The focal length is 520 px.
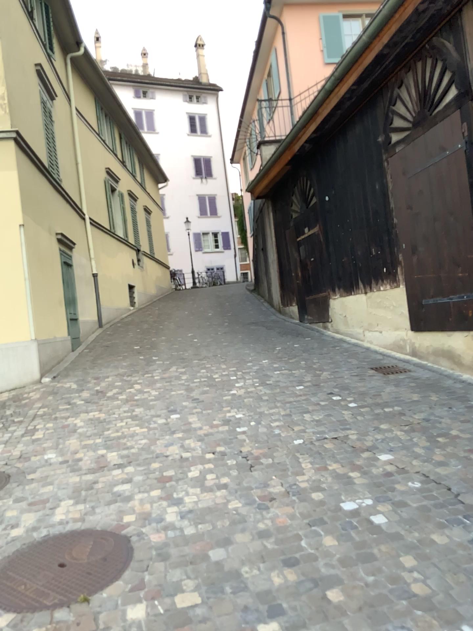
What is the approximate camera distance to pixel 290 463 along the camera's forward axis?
384 centimetres

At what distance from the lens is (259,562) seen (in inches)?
103

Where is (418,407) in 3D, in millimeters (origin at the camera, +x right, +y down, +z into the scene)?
(1705, 874, 4918)

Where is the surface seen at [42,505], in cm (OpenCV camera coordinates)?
(-131, 128, 350)

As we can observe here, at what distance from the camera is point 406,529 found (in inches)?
111

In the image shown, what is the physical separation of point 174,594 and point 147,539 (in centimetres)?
56

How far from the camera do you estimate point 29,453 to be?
4.62m

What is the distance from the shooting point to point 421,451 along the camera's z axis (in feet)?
12.6

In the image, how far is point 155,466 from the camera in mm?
4031

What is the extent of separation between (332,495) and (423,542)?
69 centimetres

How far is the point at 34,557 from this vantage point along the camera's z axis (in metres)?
2.84

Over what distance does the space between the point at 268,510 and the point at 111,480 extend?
1.30 m

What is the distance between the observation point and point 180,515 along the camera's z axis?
3.18 metres

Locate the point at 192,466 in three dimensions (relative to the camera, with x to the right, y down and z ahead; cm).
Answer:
(-34, 115, 396)

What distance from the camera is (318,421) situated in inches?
188
